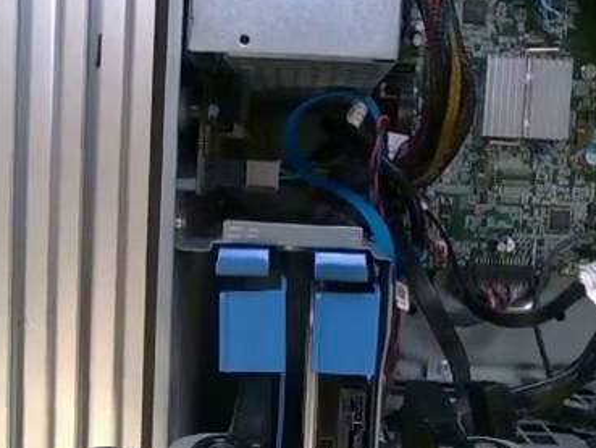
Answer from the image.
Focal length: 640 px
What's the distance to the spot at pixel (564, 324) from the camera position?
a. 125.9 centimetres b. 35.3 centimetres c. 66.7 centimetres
b

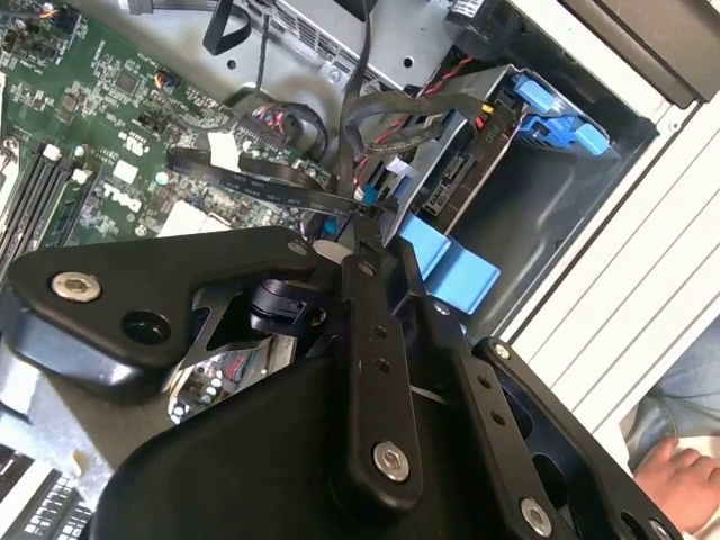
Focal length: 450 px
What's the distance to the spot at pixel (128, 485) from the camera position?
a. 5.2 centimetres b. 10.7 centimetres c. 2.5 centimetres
a

